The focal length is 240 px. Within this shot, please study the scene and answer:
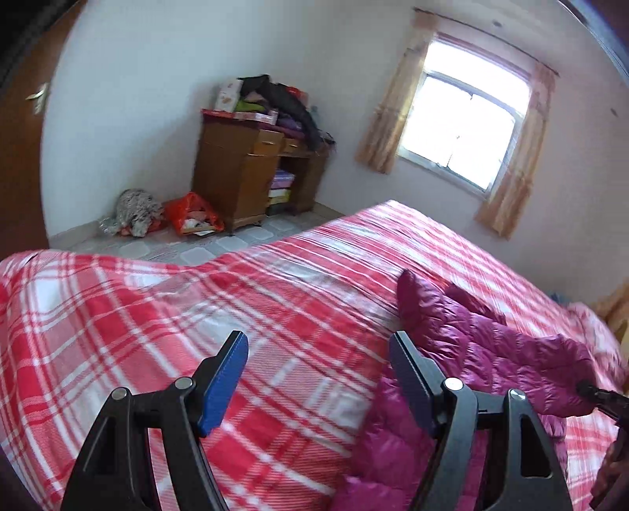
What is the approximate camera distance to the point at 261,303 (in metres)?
0.29

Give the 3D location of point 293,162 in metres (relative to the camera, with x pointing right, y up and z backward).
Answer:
(-0.217, 0.965, -1.984)

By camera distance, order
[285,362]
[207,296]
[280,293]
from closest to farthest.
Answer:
[285,362] < [207,296] < [280,293]

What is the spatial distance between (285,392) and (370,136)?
2254 mm

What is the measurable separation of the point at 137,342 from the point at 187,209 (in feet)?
4.78

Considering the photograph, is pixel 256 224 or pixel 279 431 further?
pixel 256 224

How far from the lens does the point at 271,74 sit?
1.57 meters

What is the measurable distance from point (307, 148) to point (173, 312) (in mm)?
1914

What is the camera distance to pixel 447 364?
215 mm

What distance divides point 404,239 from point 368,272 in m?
0.35

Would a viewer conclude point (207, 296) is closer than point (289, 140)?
Yes

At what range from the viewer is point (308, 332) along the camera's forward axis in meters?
0.27

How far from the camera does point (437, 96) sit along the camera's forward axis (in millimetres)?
1638

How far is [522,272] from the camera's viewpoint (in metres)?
1.69

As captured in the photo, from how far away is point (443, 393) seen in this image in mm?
66

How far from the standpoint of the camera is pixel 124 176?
3.656 ft

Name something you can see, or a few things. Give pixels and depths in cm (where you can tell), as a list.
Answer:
- curtained window [464,130]
- wooden cabinet [244,177]: 143.1 cm
- red bag [193,212]: 143.9 cm
- plaid cover [197,315]: 24.0 cm
- jacket [491,346]

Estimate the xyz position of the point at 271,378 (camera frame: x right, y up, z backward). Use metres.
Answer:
(-0.043, -0.100, -0.208)
